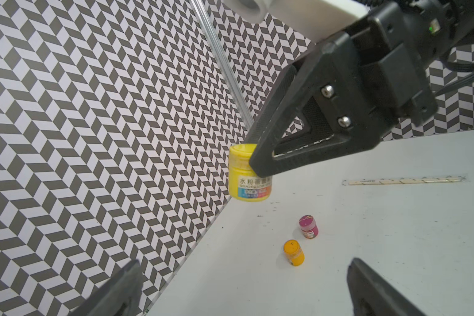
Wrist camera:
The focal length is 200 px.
Q: Say whether the yellow paint jar at (249, 177) is less than 10 centimetres from the pincer tips. (Y/N)
A: Y
Q: Say whether the magenta jar at (309, 227) is less than 20 centimetres from the pincer tips. (Y/N)
A: N
Q: Say whether the small orange jar at (293, 251) is less than 20 centimetres from the pincer tips. (Y/N)
A: N
